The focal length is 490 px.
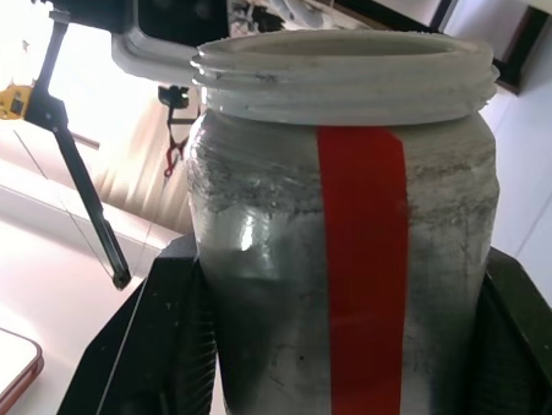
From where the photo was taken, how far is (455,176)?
0.062 metres

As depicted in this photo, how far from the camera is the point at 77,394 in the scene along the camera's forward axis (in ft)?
0.205

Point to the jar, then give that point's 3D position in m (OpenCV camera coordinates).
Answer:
[350, 310], at (0.010, 0.014, 0.065)

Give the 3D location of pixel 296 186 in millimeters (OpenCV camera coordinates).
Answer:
(3, -3, 62)

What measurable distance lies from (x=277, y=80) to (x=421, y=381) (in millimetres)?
48

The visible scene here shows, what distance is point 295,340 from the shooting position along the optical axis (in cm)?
6.8

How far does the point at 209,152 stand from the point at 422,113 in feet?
0.097

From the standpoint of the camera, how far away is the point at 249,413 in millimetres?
80

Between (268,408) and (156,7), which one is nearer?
(268,408)

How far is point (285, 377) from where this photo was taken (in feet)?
0.234

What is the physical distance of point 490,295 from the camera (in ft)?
0.232

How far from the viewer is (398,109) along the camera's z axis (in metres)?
0.061

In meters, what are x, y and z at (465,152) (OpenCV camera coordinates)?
(0.025, -0.007, 0.063)

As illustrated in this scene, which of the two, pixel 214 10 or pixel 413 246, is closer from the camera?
pixel 413 246

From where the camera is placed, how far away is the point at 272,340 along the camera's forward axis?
70 mm

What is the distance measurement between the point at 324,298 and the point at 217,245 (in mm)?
18
